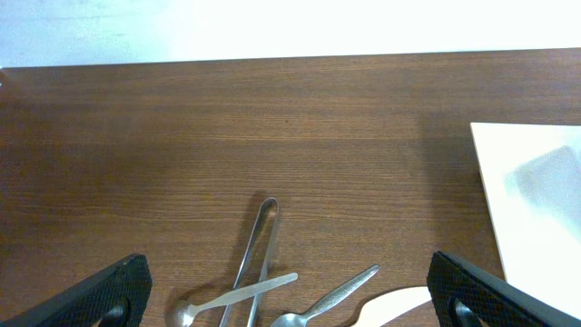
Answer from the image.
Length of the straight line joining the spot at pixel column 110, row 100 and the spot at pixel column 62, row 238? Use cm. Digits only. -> 20.2
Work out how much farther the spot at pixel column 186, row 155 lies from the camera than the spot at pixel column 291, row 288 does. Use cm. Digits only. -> 8.0
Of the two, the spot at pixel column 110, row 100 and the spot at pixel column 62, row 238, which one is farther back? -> spot at pixel column 110, row 100
